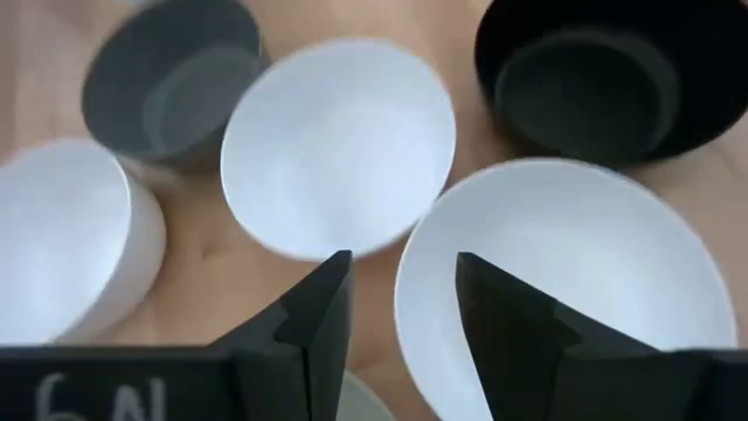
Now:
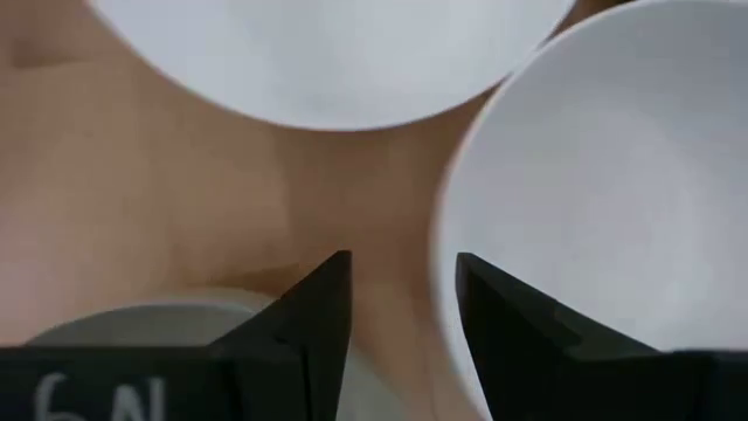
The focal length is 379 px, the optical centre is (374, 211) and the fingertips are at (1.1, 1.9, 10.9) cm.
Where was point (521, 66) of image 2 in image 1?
[429, 208]
